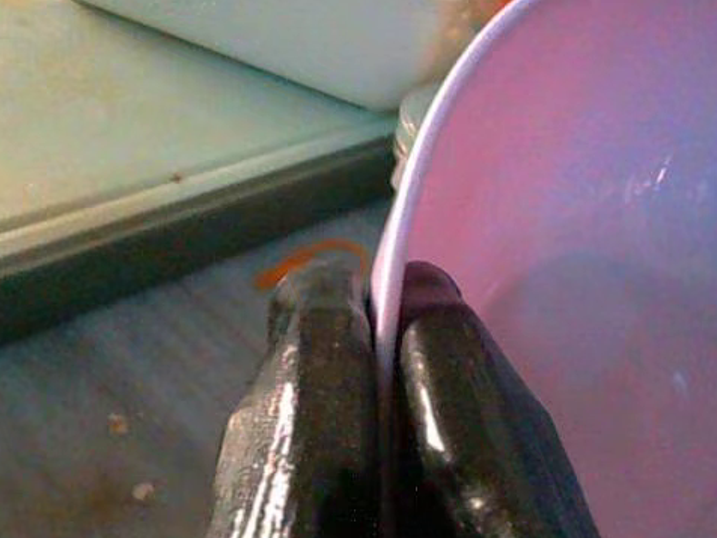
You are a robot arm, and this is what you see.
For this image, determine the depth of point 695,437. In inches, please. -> 5.5 in
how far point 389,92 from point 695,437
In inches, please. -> 5.5 in
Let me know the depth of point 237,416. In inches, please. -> 2.5 in
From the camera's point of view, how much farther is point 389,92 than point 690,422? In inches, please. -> 2.9 in
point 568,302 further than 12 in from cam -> no
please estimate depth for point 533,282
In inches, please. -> 5.3 in
